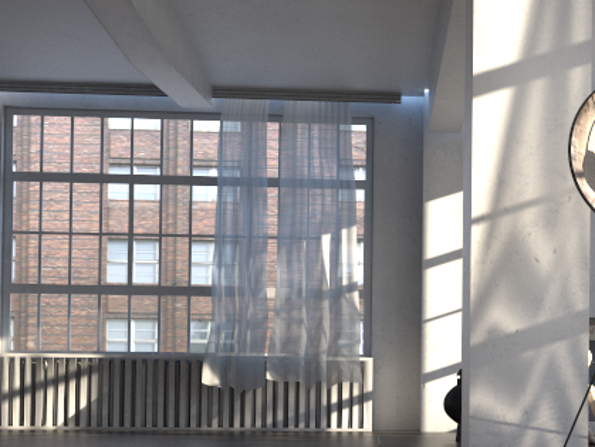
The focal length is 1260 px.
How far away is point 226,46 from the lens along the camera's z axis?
13.4 m

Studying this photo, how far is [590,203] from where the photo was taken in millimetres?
5492

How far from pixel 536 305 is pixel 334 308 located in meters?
8.58

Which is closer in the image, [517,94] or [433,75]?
[517,94]

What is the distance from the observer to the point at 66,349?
15118 mm

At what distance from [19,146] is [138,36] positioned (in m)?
4.59

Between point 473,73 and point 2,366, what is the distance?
10201 mm

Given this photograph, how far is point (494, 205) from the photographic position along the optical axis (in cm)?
612

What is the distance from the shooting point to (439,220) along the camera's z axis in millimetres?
14697

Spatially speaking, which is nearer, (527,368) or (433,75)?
(527,368)

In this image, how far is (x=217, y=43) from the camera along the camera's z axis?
13.3m

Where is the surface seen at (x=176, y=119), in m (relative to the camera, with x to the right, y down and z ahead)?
(-1.38, -1.19, 15.40)

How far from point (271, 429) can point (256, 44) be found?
14.3 feet

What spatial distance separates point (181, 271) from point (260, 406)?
187 centimetres

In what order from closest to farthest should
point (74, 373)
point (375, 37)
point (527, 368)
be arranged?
point (527, 368), point (375, 37), point (74, 373)

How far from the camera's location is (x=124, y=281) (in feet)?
49.8

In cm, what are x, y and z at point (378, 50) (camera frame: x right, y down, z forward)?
(84, -177, 1322)

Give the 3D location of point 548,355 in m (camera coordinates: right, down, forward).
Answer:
(1.21, 0.63, 6.01)

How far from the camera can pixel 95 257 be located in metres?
15.2

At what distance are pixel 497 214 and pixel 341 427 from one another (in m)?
8.76

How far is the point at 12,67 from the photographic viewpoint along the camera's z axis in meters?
14.7

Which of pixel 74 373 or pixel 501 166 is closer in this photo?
pixel 501 166

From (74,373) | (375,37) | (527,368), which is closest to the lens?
(527,368)
